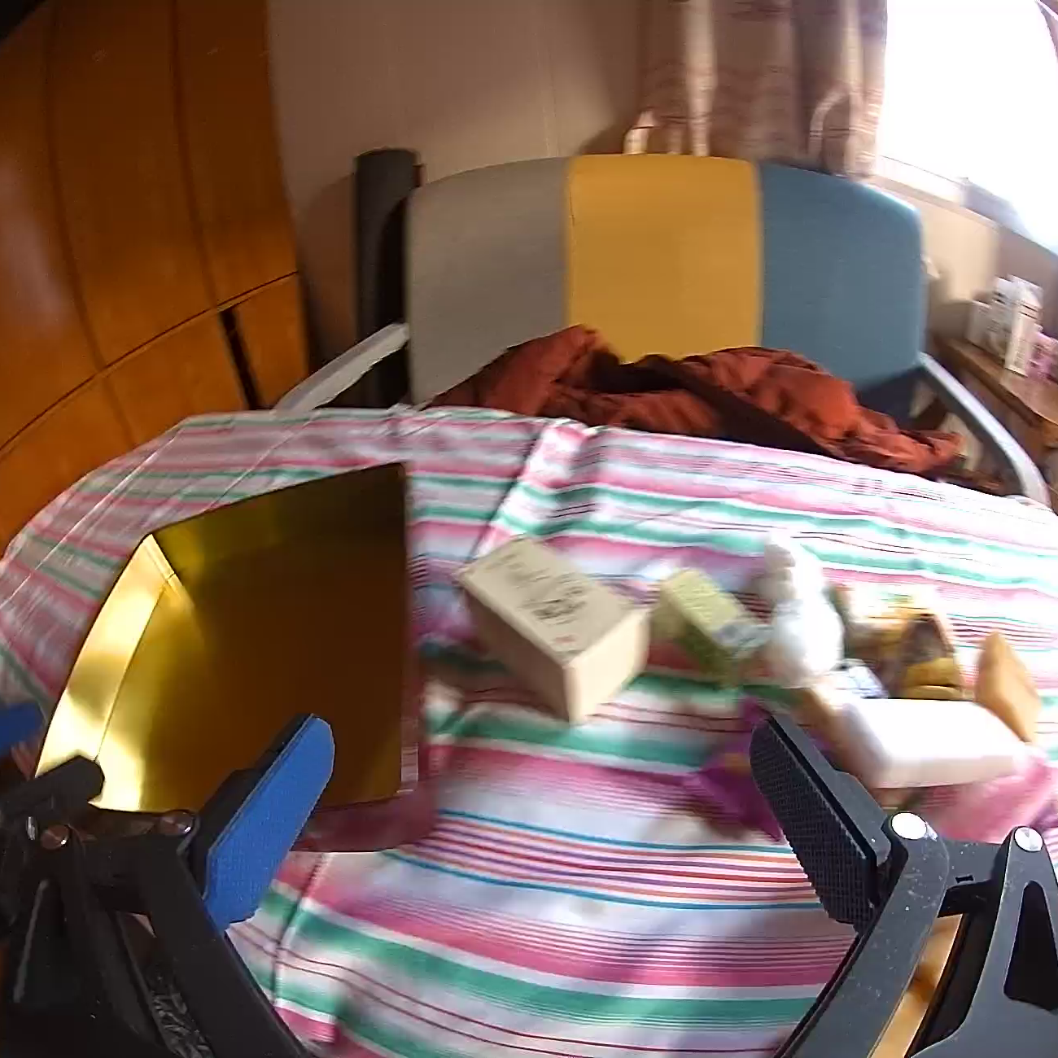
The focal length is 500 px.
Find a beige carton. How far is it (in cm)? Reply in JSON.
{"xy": [556, 631], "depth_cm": 24.0}
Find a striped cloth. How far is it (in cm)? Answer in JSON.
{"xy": [584, 896], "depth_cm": 18.6}
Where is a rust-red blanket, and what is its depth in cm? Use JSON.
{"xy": [706, 391], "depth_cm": 56.0}
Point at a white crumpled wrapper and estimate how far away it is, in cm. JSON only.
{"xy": [800, 619], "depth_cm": 24.2}
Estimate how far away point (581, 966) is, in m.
0.161
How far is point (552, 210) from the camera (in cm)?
82.5
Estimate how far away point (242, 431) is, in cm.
63.1
